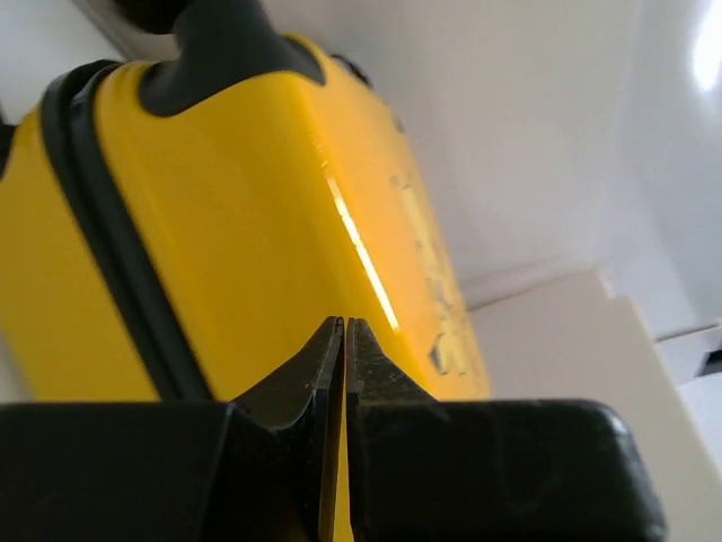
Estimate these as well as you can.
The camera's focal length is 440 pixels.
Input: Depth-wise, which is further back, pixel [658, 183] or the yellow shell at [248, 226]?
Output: It's pixel [658, 183].
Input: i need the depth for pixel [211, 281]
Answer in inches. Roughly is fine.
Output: About 9in from the camera.
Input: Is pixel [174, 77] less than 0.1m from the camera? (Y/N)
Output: N
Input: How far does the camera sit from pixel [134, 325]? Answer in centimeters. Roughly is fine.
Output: Looks like 23cm.
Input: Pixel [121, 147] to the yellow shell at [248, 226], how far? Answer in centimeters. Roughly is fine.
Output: I'd say 8cm.
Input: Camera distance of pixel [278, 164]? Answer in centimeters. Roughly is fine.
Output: Its depth is about 21cm.
